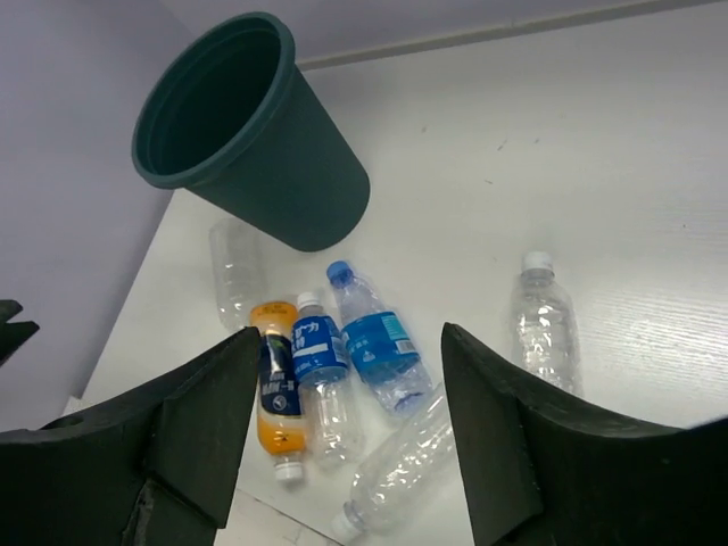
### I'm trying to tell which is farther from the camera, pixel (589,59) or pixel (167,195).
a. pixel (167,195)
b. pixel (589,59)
a

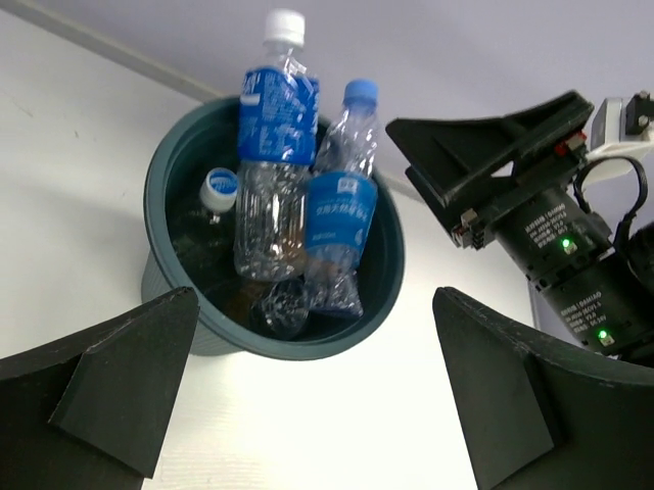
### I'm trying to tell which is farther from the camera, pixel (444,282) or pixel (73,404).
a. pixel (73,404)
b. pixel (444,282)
b

